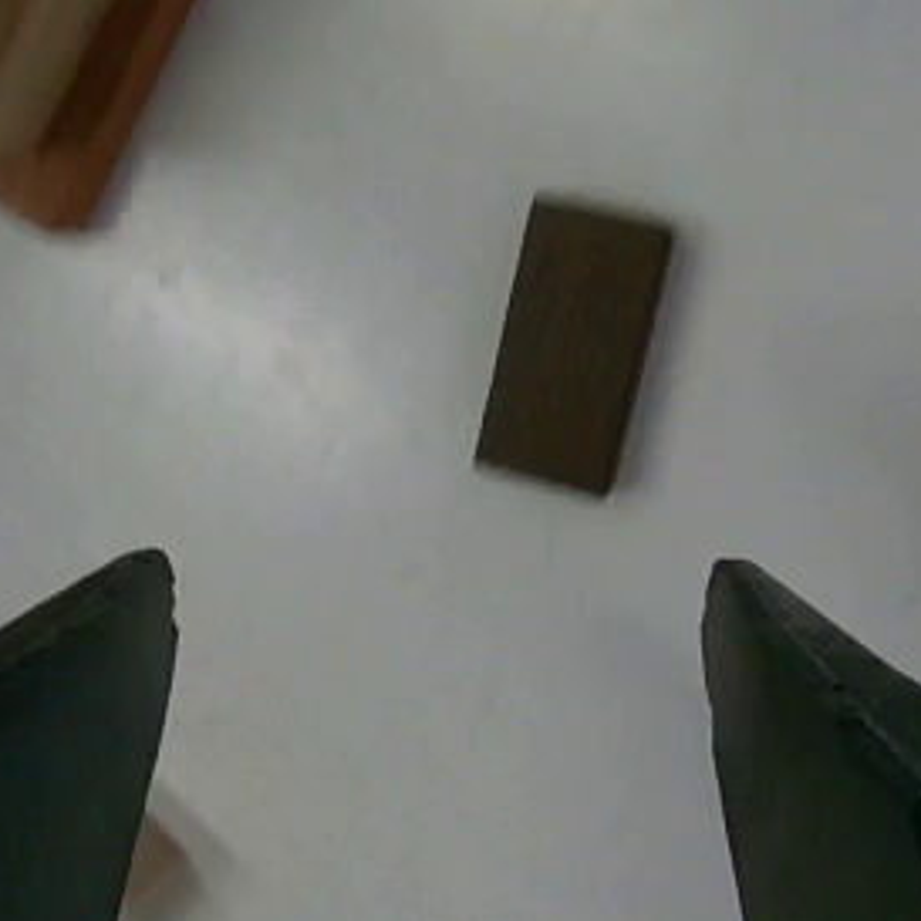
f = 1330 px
Tell me how wide the dark brown block at (595, 268) is. I need it in cm. A rough figure will do. Number only.
Answer: 3
Work out how far the dark brown block at (595, 268) is from the camera's viewpoint. I need it in cm. A rough figure will do. Number only.
Answer: 27
wondering how long the dark brown block at (595, 268) is
I need it in cm. A rough figure will do. Number only.
Answer: 6
